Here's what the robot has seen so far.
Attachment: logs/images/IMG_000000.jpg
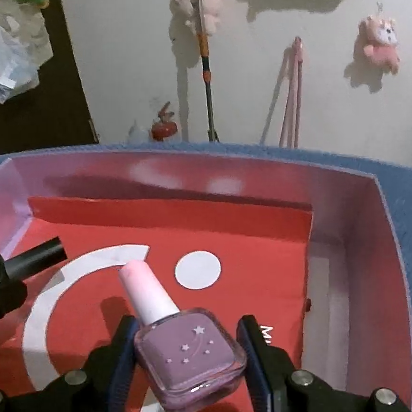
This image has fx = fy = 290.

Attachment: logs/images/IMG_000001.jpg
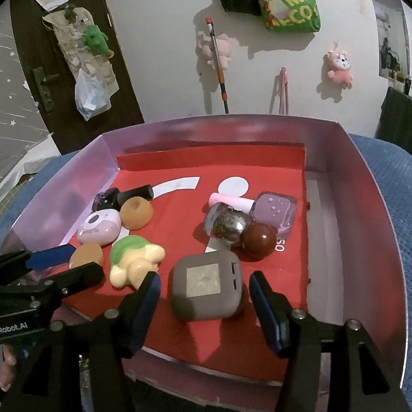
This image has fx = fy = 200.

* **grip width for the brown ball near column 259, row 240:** 1.0 in
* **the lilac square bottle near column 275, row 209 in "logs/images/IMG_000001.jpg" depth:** 6.0 in
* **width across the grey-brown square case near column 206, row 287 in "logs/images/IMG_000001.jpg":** 1.8 in
